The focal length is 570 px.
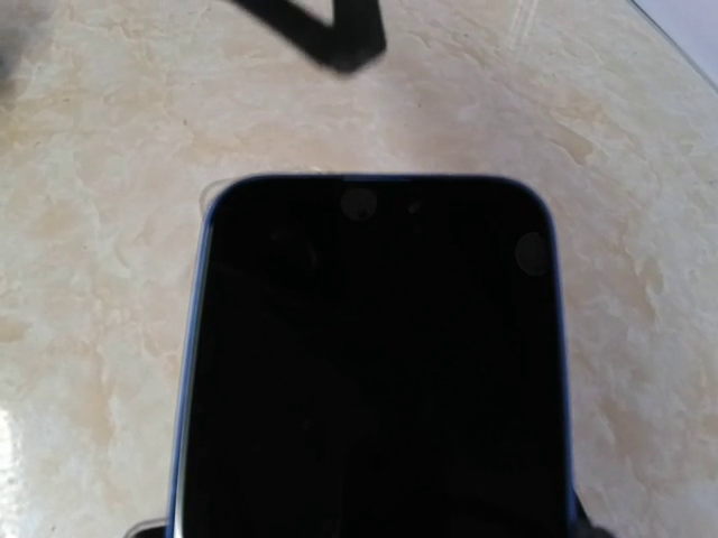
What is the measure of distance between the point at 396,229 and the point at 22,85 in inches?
15.04

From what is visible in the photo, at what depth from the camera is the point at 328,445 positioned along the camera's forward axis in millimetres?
94

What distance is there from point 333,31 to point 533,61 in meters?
0.348

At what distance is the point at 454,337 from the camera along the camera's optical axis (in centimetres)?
10.0

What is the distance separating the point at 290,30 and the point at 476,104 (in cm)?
27.8

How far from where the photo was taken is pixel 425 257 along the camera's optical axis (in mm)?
106

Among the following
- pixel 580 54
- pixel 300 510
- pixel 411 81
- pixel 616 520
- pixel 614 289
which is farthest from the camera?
pixel 580 54

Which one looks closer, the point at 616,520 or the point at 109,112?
the point at 616,520

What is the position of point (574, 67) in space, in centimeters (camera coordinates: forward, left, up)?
(43.9, -18.2, 16.6)

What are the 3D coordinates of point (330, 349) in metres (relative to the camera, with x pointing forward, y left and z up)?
(0.101, 0.004, -0.014)

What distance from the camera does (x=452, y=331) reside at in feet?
0.329

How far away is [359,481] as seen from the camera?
92 millimetres

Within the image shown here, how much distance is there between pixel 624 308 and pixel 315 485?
271 millimetres

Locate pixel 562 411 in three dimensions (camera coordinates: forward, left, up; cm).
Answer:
(9.2, -3.5, -2.4)

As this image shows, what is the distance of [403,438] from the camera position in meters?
0.094

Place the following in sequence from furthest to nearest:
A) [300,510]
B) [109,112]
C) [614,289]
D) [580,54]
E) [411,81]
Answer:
1. [580,54]
2. [411,81]
3. [109,112]
4. [614,289]
5. [300,510]

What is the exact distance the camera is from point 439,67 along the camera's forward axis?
0.416m

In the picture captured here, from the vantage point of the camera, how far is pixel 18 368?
0.256 meters

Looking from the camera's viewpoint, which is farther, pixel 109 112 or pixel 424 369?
pixel 109 112

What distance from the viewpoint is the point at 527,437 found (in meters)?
0.092

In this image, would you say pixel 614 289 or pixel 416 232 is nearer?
pixel 416 232

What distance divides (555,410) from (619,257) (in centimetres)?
27.2

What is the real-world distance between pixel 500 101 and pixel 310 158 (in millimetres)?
153
